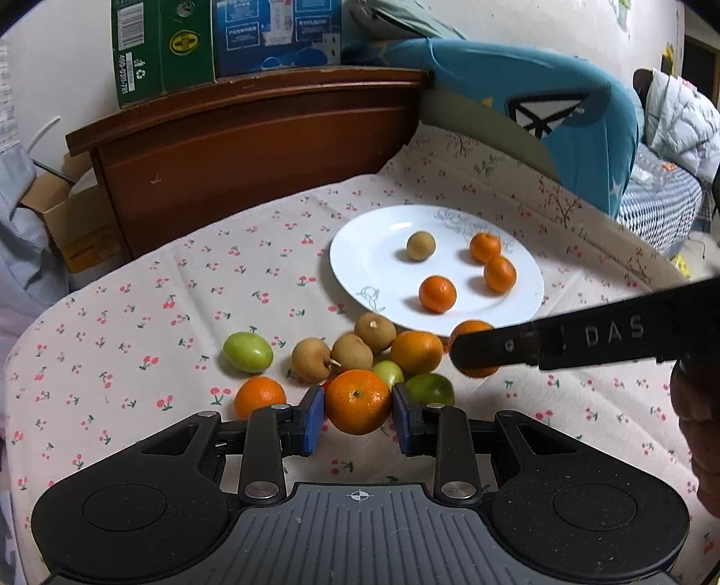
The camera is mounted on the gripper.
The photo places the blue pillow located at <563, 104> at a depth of 27 cm.
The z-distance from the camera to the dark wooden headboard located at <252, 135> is 36 cm.
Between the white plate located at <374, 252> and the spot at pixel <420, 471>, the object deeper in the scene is the white plate located at <374, 252>.
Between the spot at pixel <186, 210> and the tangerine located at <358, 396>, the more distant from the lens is the spot at pixel <186, 210>.
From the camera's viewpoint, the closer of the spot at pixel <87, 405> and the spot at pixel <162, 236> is the spot at pixel <87, 405>.
